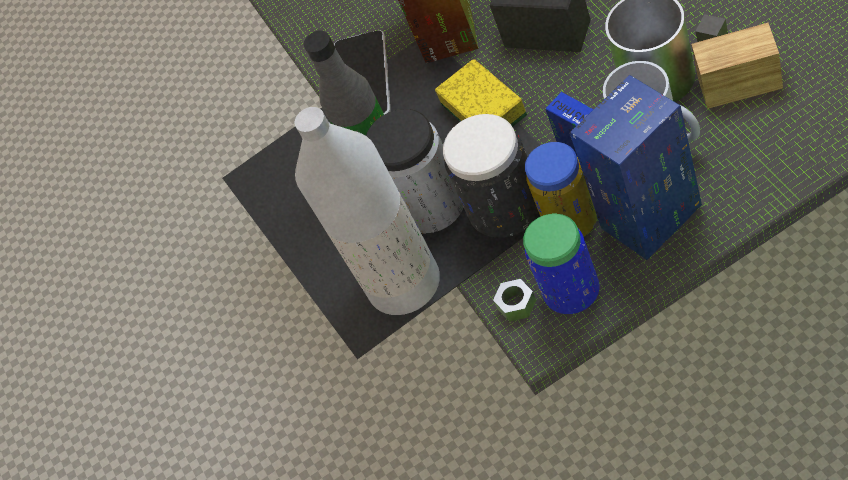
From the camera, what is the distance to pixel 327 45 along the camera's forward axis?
1.498 meters

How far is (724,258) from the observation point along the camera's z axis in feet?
4.900

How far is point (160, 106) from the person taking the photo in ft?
9.391

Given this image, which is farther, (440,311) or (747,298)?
(440,311)

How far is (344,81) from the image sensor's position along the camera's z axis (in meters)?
1.542

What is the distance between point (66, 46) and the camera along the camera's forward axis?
9.989ft

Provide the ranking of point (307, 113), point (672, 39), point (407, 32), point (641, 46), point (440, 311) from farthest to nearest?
point (440, 311) > point (407, 32) > point (641, 46) > point (672, 39) > point (307, 113)

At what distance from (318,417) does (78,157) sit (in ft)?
2.842

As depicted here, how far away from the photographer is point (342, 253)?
1478 millimetres

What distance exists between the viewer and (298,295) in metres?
2.504

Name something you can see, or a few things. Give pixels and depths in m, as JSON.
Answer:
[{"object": "bottle", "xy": [364, 214], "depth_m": 1.404}, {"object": "box", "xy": [638, 166], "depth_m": 1.392}]

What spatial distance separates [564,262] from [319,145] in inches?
11.04

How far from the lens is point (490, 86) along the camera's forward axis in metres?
1.663

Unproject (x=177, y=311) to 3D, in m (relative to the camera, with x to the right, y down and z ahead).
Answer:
(-0.456, 0.132, 2.563)

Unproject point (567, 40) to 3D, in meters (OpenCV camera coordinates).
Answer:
(0.174, -0.242, 1.682)

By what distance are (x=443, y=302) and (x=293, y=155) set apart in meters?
0.732

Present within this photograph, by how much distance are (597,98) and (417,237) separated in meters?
0.309

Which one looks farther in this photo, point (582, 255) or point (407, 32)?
point (407, 32)
